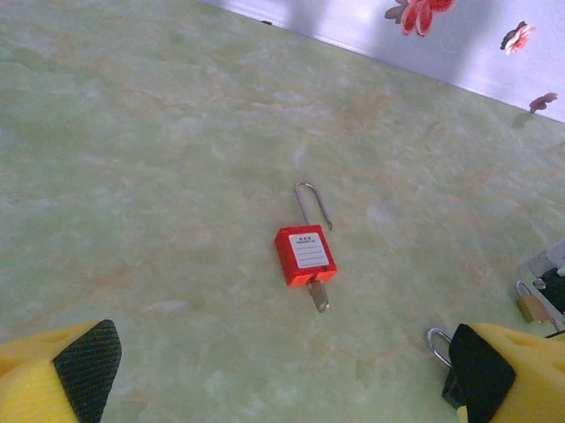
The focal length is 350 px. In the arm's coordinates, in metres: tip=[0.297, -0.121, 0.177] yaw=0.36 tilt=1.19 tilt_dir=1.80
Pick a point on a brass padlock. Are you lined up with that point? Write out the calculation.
Brass padlock: pixel (534, 312)
Where the gripper would land, going straight down: (206, 405)
Error right in the image ≈ 0.301 m
Error up in the image ≈ 0.095 m
Image right, in the arm's axes = (cos(yaw), sin(yaw)) = (cos(0.36), sin(0.36)) = (0.936, 0.352)
Image up, in the arm's axes = (-sin(yaw), cos(yaw)) = (-0.352, 0.936)
Move = error right × image right + error up × image up = 0.301 × (0.936, 0.352) + 0.095 × (-0.352, 0.936) = (0.248, 0.195) m
New position = tip + move = (0.297, -0.121) + (0.248, 0.195) = (0.545, 0.074) m
Length of the move = √(0.248² + 0.195²) = 0.315 m
Lined up (within 0.02 m)? 0.315 ≥ 0.02, so no
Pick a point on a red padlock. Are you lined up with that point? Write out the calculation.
Red padlock: pixel (303, 248)
Where the gripper would land, going straight down: (206, 405)
Error right in the image ≈ 0.057 m
Error up in the image ≈ 0.113 m
Image right, in the arm's axes = (cos(yaw), sin(yaw)) = (cos(0.36), sin(0.36)) = (0.936, 0.352)
Image up, in the arm's axes = (-sin(yaw), cos(yaw)) = (-0.352, 0.936)
Move = error right × image right + error up × image up = 0.057 × (0.936, 0.352) + 0.113 × (-0.352, 0.936) = (0.014, 0.126) m
New position = tip + move = (0.297, -0.121) + (0.014, 0.126) = (0.311, 0.005) m
Length of the move = √(0.014² + 0.126²) = 0.127 m
Lined up (within 0.02 m)? 0.127 ≥ 0.02, so no
